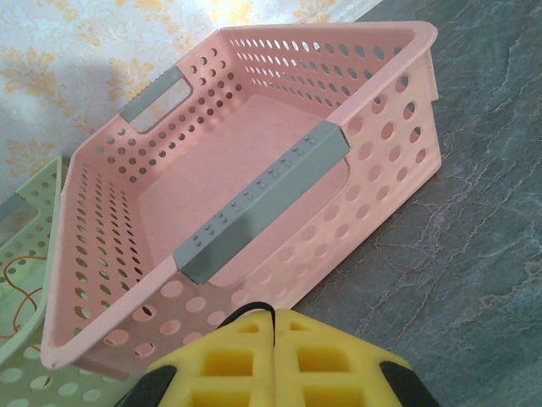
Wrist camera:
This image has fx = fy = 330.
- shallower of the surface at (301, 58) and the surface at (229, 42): surface at (301, 58)
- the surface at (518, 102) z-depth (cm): 19.4
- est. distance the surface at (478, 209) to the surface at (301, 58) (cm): 16.1
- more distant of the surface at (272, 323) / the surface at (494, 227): surface at (494, 227)
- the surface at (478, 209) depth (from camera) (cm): 16.5
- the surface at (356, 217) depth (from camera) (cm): 16.9
